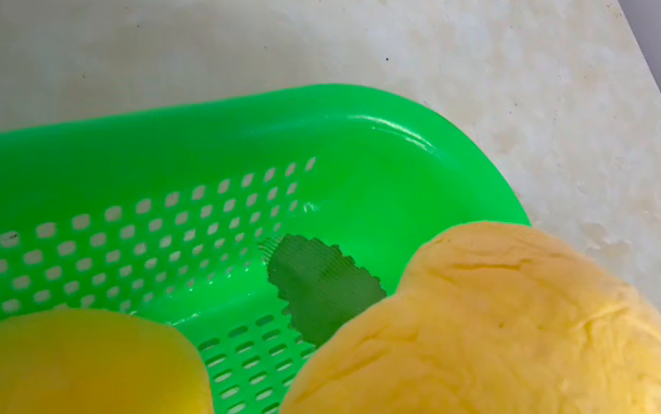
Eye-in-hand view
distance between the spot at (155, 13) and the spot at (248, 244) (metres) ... 0.119
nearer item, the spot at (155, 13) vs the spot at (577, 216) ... spot at (155, 13)
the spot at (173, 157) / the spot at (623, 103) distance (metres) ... 0.377
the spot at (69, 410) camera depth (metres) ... 0.145
